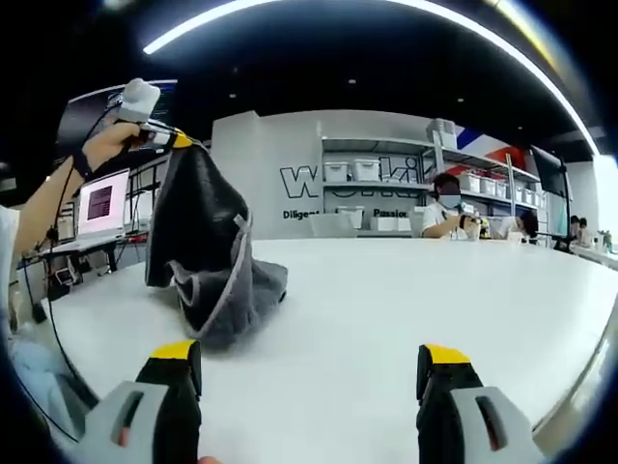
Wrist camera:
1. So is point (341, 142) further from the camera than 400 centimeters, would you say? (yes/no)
no
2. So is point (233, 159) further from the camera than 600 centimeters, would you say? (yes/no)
no
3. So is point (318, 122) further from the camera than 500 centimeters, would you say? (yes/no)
no
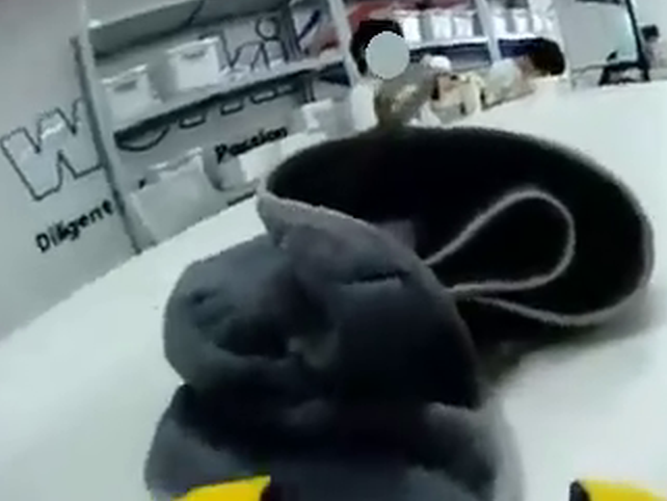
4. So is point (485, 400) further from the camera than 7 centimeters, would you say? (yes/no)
yes
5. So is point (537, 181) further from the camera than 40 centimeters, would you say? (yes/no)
no
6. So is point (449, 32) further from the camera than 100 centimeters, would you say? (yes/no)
yes
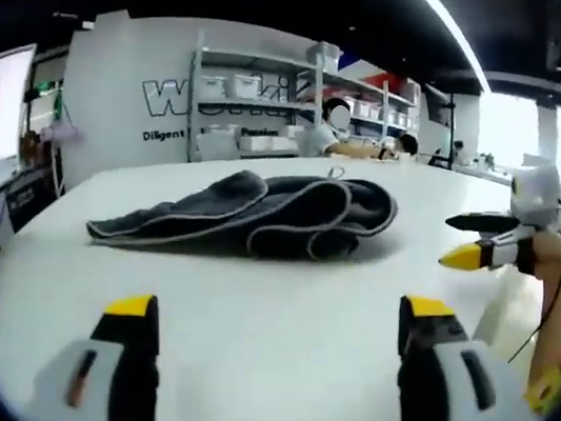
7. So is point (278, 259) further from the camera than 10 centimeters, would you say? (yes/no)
yes
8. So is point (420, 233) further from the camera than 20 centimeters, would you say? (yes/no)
yes
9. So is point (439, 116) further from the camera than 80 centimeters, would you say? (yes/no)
yes
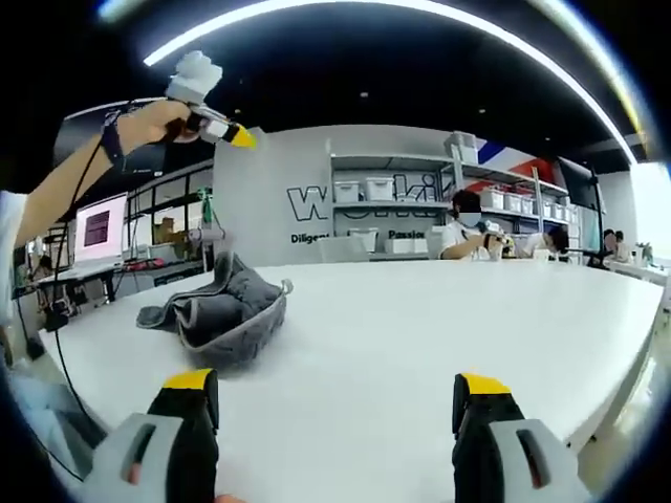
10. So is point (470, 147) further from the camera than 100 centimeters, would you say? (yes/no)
yes
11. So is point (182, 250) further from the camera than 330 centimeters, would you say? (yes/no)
no
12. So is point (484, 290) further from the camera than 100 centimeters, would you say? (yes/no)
no
